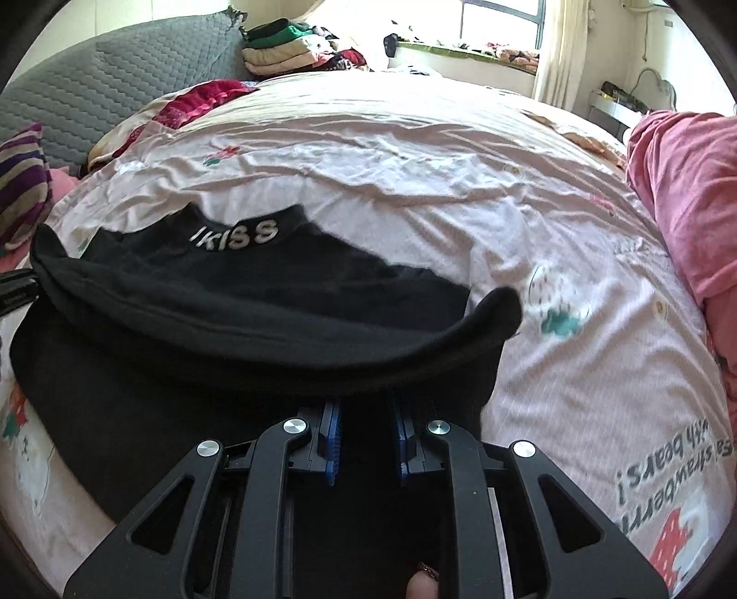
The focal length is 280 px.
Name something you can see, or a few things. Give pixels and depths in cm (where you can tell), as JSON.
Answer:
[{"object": "striped cushion", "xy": [21, 184]}, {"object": "grey quilted headboard", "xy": [115, 79]}, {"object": "red cloth", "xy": [198, 102], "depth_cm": 65.7}]

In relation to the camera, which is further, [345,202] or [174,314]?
[345,202]

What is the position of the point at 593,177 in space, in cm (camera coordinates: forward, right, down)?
(33.5, 39.5, -21.7)

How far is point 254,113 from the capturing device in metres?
0.58

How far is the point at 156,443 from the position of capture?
11.0 centimetres

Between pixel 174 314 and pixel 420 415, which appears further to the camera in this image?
pixel 174 314

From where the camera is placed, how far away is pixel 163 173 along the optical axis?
350 millimetres

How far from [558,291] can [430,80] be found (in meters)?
1.26

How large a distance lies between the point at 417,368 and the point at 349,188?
227 millimetres

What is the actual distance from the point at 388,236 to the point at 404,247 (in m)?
0.02

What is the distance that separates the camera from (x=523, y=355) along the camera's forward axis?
5.93 inches

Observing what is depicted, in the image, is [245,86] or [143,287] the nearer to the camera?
[143,287]

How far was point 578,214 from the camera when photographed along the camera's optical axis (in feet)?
0.86

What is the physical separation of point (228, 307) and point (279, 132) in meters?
0.38

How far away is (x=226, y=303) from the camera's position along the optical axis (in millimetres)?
163

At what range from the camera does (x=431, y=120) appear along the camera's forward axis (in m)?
0.43

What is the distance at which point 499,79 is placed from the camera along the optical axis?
171.9 centimetres

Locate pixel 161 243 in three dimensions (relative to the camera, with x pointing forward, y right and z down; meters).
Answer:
(0.227, -0.207, -0.060)
